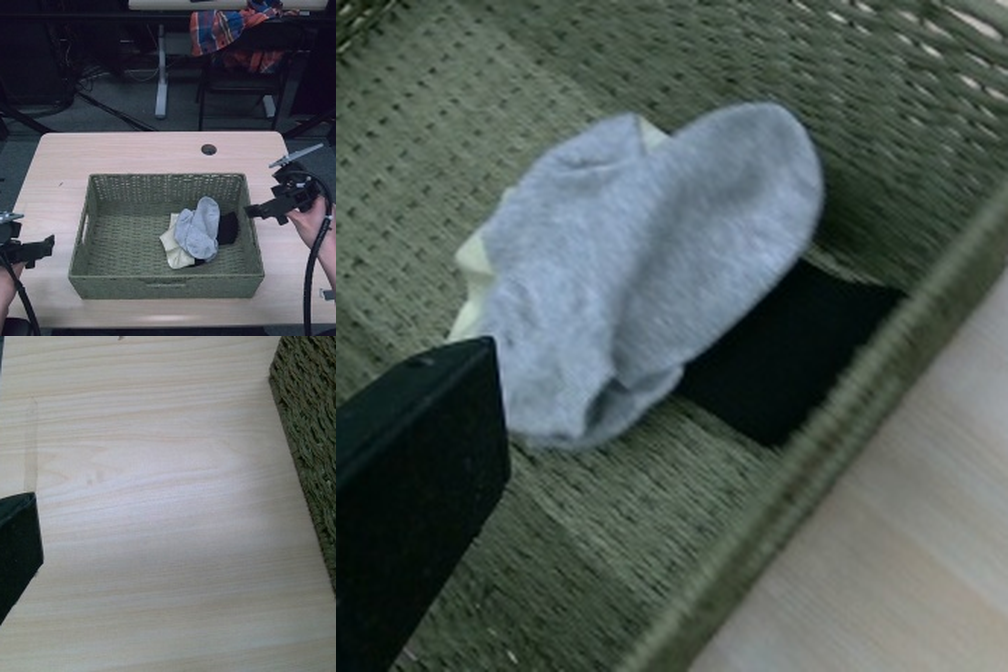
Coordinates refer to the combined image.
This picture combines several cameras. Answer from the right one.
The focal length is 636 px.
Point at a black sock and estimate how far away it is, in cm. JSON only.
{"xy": [787, 355], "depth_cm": 24.5}
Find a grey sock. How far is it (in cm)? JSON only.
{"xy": [646, 258], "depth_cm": 23.7}
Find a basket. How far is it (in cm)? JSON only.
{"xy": [950, 264], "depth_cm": 15.5}
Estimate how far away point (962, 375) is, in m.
0.26
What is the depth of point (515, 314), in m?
0.25
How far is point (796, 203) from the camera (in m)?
0.24
